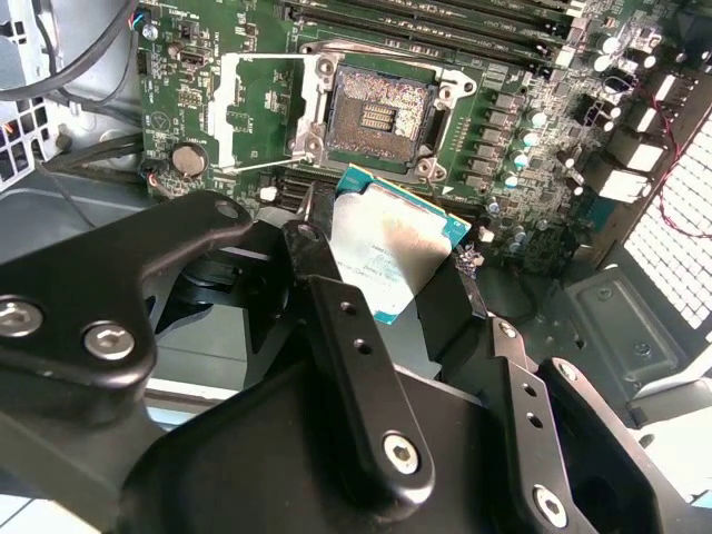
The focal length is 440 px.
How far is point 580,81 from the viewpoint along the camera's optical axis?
9.90 inches

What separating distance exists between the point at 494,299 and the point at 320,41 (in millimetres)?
195

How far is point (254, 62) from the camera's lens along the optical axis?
0.823 ft

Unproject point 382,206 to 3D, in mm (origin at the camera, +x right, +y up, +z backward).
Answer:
(9, 18, -137)

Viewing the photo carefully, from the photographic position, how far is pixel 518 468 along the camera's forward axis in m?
0.070

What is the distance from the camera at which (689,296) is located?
0.218m

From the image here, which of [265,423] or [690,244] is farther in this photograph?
[690,244]

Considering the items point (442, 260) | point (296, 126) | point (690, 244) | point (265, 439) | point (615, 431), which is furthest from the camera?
point (296, 126)

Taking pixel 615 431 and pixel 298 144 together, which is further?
pixel 298 144

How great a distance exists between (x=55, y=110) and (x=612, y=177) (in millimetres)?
349

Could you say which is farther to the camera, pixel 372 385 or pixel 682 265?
pixel 682 265

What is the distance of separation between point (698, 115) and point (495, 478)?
25.2 centimetres

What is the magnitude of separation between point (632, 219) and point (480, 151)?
102mm

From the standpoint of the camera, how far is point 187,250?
0.292 ft

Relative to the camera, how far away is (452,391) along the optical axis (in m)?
0.089

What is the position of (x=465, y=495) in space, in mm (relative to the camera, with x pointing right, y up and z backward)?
(17, -36, -69)

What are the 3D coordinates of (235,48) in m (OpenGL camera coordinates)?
(-0.067, 0.122, -0.247)

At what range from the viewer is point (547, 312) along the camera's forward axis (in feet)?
0.951

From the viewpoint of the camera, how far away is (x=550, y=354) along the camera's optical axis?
26.6cm

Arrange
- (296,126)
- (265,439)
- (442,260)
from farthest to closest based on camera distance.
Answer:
(296,126) > (442,260) > (265,439)

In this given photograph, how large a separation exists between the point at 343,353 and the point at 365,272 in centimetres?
7.6

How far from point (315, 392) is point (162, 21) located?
0.247m

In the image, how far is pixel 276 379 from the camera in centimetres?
7.4
